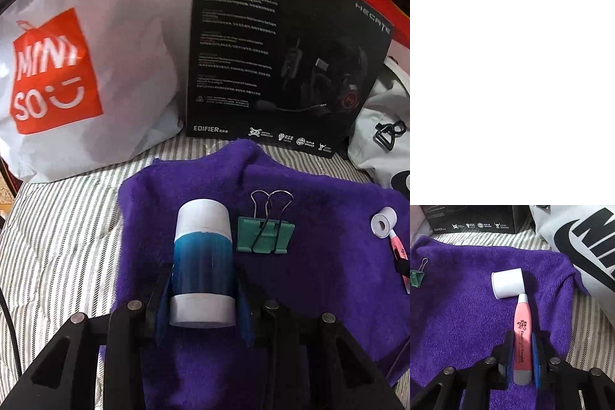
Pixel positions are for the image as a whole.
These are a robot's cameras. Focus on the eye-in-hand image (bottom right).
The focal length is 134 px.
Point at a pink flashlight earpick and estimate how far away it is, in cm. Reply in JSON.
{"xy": [522, 327], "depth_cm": 12.0}
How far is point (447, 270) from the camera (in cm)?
17.7
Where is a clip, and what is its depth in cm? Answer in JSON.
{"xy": [415, 278], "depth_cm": 16.0}
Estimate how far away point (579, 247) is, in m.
0.112
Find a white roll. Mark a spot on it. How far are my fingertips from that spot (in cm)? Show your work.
Where the fingertips would meet: at (523, 337), depth ~ 12.9 cm
White roll: at (508, 284), depth ~ 13.2 cm
Forward = object depth - fingertip depth = 13.2 - 12.9 = 0.3 cm
Right of the fingertips ~ -1.5 cm
Down from the fingertips ~ -5.2 cm
Total distance = sqrt(forward**2 + right**2 + down**2) = sqrt(0.3**2 + (-1.5)**2 + (-5.2)**2) = 5.4 cm
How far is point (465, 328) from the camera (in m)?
0.139
